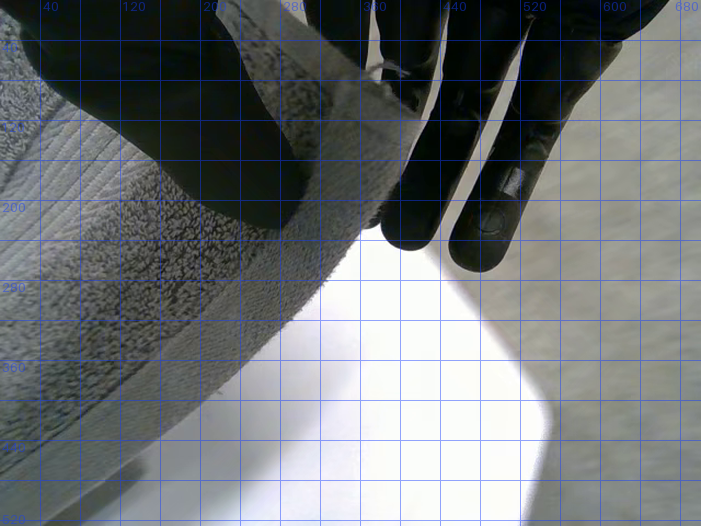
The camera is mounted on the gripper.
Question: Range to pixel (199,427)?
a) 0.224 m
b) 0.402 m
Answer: b) 0.402 m

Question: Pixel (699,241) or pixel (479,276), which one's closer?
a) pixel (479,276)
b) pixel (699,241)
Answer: b) pixel (699,241)

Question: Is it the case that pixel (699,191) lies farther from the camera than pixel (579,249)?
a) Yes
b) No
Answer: b) No

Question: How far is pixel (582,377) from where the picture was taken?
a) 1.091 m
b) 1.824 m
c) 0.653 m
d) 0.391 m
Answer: c) 0.653 m

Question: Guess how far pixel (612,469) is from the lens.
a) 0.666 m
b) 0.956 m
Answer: a) 0.666 m

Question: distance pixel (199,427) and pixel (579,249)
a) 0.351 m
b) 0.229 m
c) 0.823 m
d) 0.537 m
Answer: d) 0.537 m

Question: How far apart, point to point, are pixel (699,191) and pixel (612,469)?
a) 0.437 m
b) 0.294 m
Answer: a) 0.437 m

